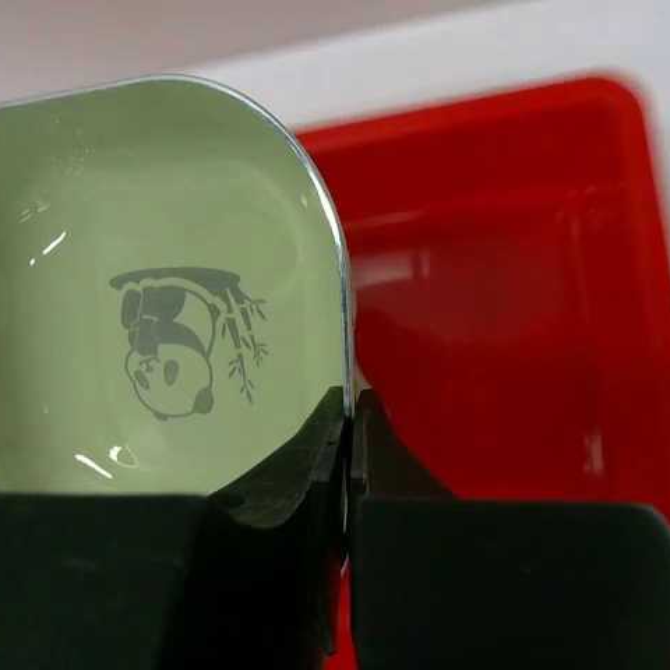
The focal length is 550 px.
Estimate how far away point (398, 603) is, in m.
0.029
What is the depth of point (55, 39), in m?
0.310
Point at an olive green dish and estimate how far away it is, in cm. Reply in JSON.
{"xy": [134, 292], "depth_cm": 17.8}
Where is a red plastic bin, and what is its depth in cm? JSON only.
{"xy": [519, 338], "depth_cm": 28.7}
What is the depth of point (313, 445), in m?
0.099
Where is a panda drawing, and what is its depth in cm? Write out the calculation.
Location: (177, 310)
Opposite edges: (184, 268), (204, 413)
Size in pixels = sqrt((204 - 184)^2 + (413 - 268)^2) = 146 px
Physical size: about 4.7 cm
Depth = focal length * physical size / size in pixels = 550 * 4.7 / 146 = 17.7 cm
